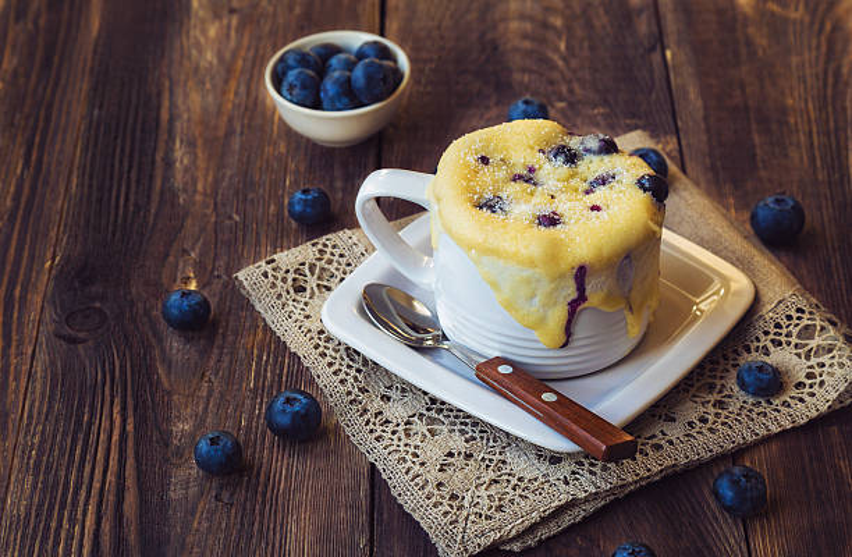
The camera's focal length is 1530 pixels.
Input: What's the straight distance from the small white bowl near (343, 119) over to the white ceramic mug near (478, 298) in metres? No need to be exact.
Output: My estimate is 0.15 m.
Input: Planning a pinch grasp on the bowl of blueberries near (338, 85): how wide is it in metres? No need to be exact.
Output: 0.06 m, roughly.
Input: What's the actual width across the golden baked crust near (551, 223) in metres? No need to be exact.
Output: Approximately 0.08 m.
